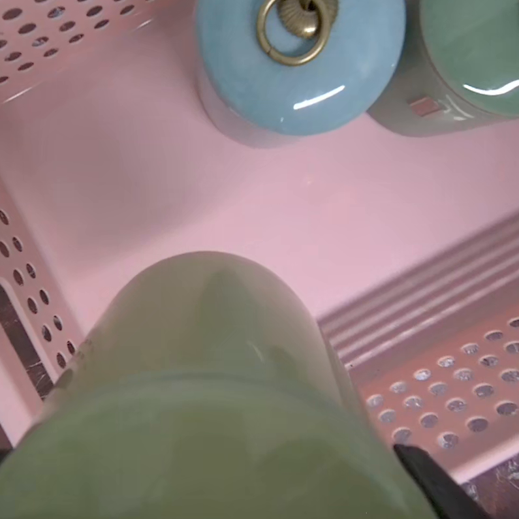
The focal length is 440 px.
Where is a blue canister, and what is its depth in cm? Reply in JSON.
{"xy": [301, 15], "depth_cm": 15.3}
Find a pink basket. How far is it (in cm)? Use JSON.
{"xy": [514, 266], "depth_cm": 26.2}
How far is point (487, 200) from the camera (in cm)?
25.8
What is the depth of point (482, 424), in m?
0.198
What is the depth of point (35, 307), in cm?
22.3
